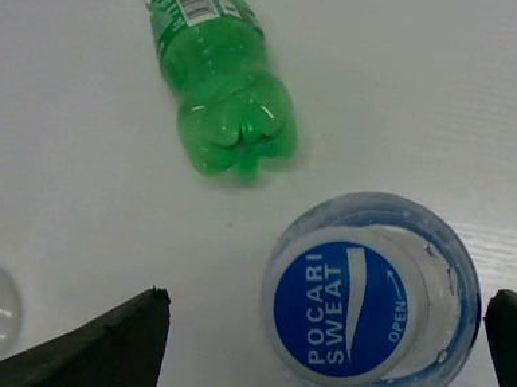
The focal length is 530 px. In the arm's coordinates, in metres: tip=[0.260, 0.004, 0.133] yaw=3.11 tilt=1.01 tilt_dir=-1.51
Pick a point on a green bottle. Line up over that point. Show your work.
Green bottle: at (235, 113)
Going straight down, the gripper lands at: (326, 303)
Gap right in the picture ≈ -0.060 m
Gap up in the picture ≈ 0.092 m
Picture right, in the arm's axes = (cos(yaw), sin(yaw)) = (cos(3.11), sin(3.11)) = (-1.000, 0.032)
Picture up, in the arm's axes = (-sin(yaw), cos(yaw)) = (-0.032, -1.000)
Move = gap right · picture right + gap up · picture up = -0.060 · (-1.000, 0.032) + 0.092 · (-0.032, -1.000) = (0.057, -0.094) m
Target = tip + move = (0.260, 0.004) + (0.057, -0.094) = (0.317, -0.090) m
Distance to move = √(0.057² + (-0.094)²) = 0.110 m
Lined up before the move (within 0.02 m)? 0.110 ≥ 0.02, so no
